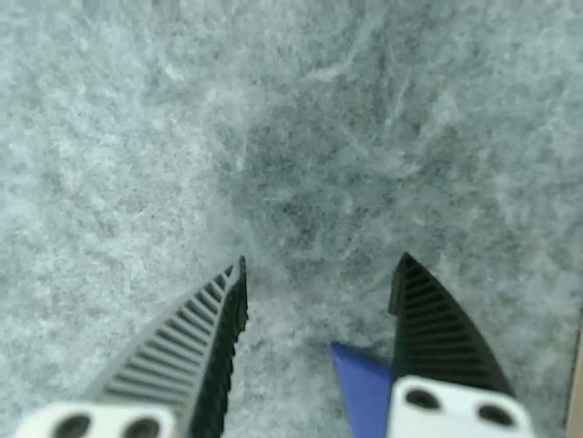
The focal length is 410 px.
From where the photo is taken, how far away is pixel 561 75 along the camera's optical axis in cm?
12.0

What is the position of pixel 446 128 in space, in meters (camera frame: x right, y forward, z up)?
(0.047, 0.122, 0.028)

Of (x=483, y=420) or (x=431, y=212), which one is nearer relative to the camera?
(x=483, y=420)

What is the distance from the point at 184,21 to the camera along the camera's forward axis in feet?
0.378

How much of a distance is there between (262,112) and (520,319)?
108 millimetres

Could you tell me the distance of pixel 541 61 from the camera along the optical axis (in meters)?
0.119

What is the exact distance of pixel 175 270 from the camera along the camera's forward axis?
0.131 meters

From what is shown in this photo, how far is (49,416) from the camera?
0.068 metres

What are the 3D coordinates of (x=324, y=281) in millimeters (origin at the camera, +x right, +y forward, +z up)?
(11, 132, -19)

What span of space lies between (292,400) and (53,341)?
0.082m

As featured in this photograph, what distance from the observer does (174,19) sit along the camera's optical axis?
0.378 feet

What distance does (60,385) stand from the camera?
0.456 ft

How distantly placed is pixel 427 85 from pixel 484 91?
17mm

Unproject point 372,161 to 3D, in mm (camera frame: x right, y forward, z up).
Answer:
(25, 124, 18)

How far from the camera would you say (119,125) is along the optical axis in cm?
12.1

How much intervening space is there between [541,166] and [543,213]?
0.015m

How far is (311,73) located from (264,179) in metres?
0.033

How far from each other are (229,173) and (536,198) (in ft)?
0.314

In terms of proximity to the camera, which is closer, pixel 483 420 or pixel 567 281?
pixel 483 420

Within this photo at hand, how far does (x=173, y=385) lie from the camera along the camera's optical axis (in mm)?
79
